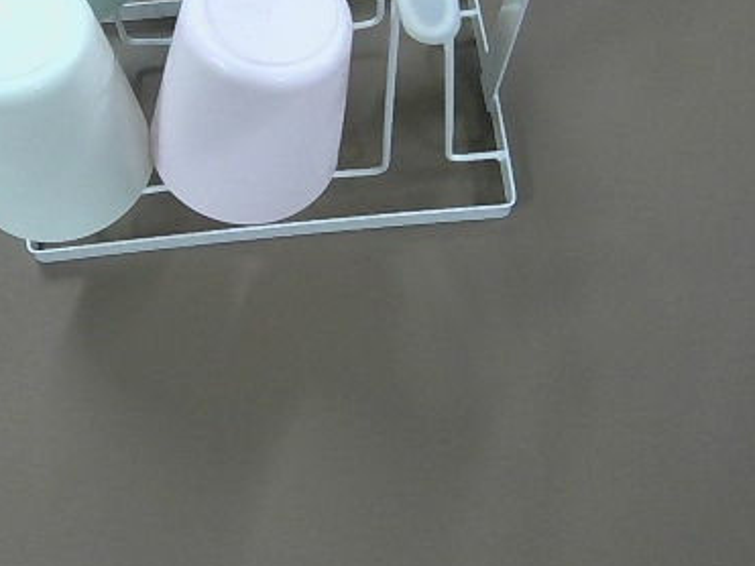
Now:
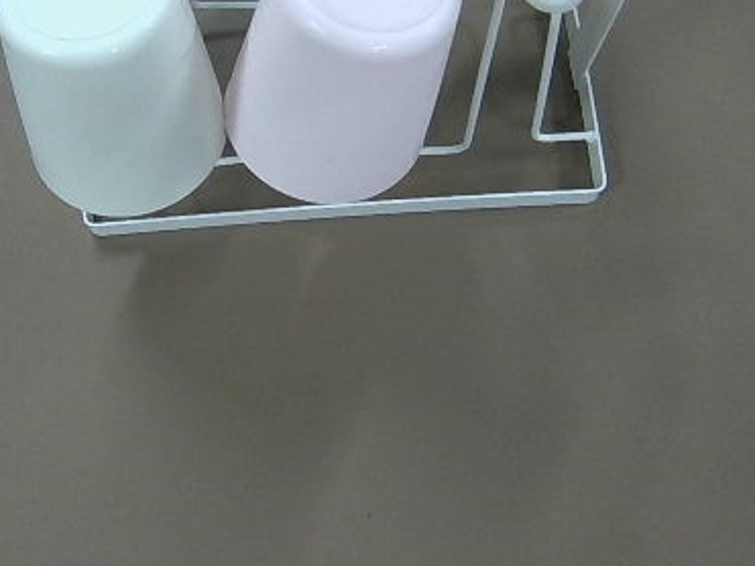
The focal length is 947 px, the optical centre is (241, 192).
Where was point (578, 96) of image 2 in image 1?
[490, 118]
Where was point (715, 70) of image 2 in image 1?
[616, 90]
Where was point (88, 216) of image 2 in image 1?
[31, 244]
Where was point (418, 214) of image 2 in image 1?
[342, 233]
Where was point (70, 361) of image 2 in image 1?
[16, 382]
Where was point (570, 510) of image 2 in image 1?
[488, 505]
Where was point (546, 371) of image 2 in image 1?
[464, 376]
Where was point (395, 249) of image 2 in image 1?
[322, 266]
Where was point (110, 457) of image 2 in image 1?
[56, 471]
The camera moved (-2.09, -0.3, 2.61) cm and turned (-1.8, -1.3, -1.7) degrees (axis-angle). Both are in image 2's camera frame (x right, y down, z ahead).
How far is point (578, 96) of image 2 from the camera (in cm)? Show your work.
In image 1: (490, 118)
Lens distortion: small
Without the rotation = (490, 118) rotated by (1.8, 1.3, 1.7) degrees = (516, 95)
Shift in x = 516 - 578 = -62 px
Pixels from centre = 516 - 241 = 275 px
Depth = (focal length * move right - pixels from centre * move ahead) / shift = (947 * (-2.09) - 275 * 2.61) / (-62) = (-1979.23 - 717.75) / (-62) = -2696.98 / (-62) = 43.5 cm
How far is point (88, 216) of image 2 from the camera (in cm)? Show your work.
In image 1: (31, 244)
Lens distortion: small
Without the rotation = (31, 244) rotated by (1.8, 1.3, 1.7) degrees = (53, 208)
Shift in x = 53 - 88 = -35 px
Pixels from centre = 53 - 241 = -188 px
Depth = (focal length * move right - pixels from centre * move ahead) / shift = (947 * (-2.09) - (-188) * 2.61) / (-35) = (-1979.23 - (-490.68)) / (-35) = -1488.55 / (-35) = 42.5 cm
